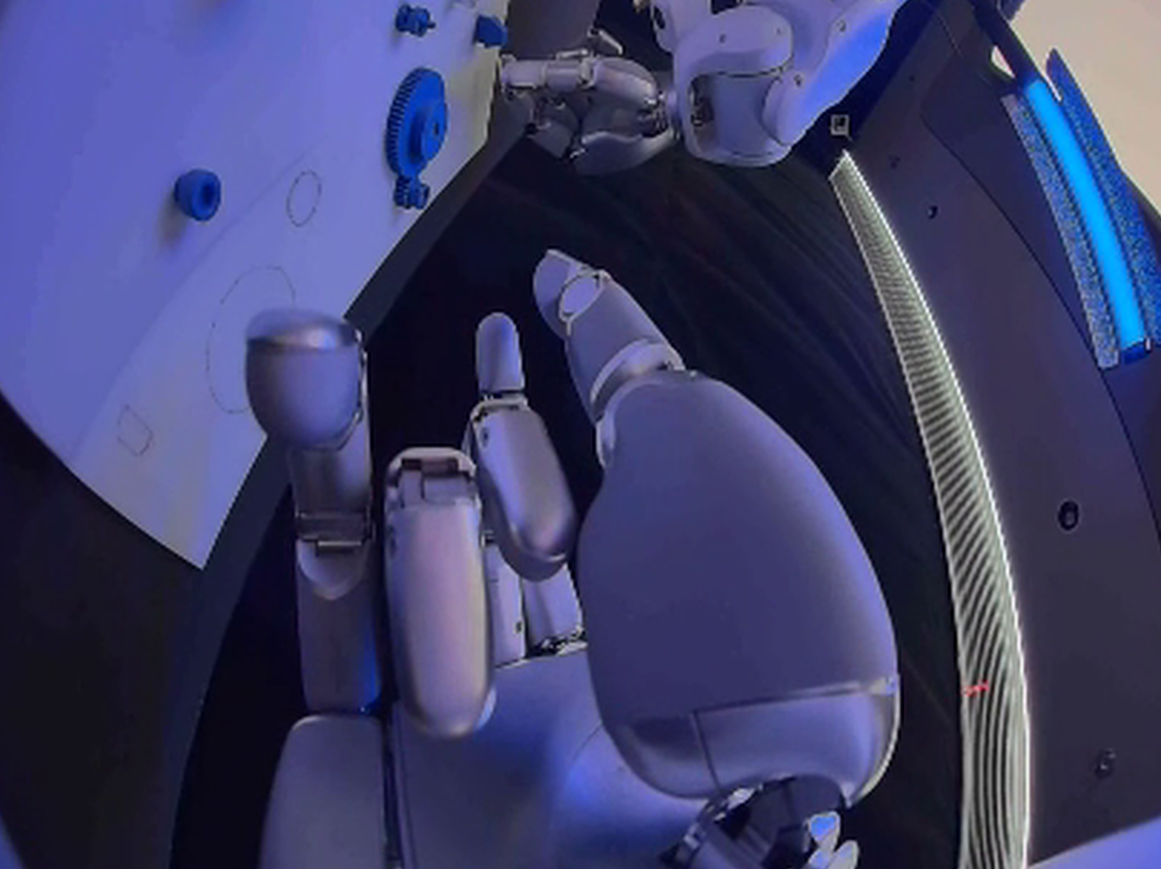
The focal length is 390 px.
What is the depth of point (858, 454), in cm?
102.5
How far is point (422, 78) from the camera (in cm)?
18.9
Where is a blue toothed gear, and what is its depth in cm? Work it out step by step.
Pixel: (414, 133)
Endpoints: (404, 204), (426, 68)
Size in the image = √((426 − 404)² + (204 − 68)²) = 138 px
Physical size ≈ 7.6 cm
Distance = focal length × physical size / size in the image = 390 × 7.6 / 138 = 21.5 cm
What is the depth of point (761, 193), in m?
1.571
